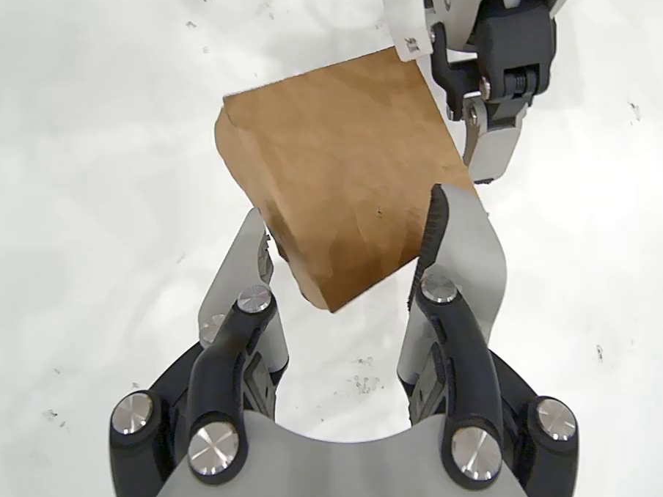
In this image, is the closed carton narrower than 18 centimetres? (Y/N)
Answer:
Y
